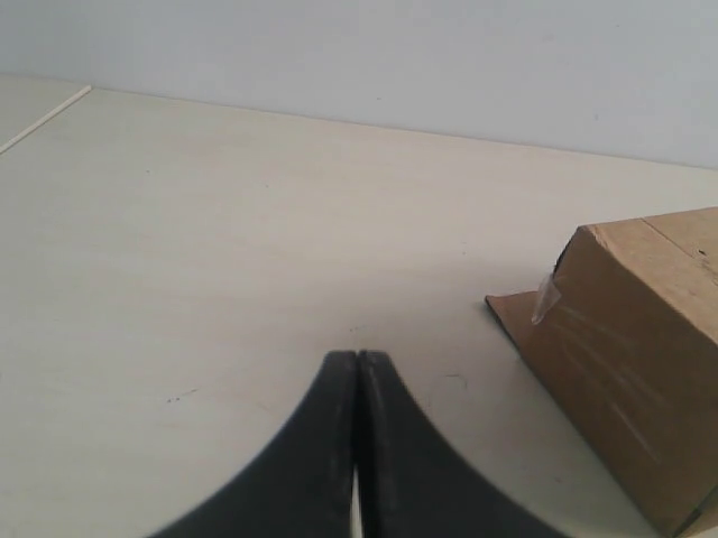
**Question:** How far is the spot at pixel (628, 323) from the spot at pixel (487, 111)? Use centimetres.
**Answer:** 39.7

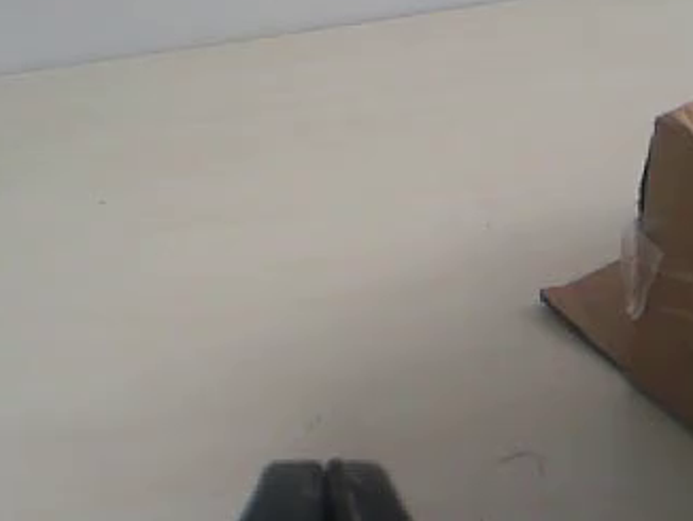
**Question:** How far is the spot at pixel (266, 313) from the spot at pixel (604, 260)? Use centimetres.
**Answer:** 13.8

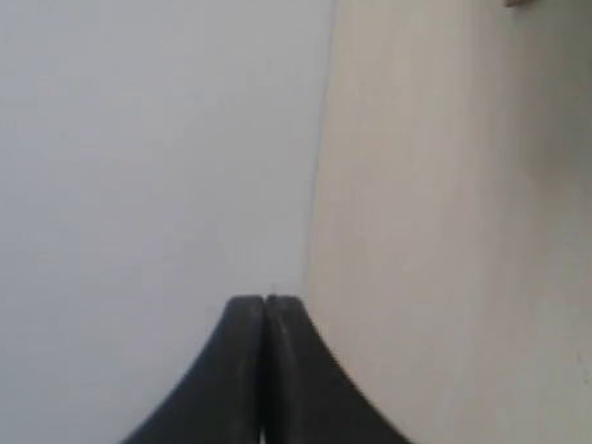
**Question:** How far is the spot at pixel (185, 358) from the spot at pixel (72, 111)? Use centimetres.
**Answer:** 31.0

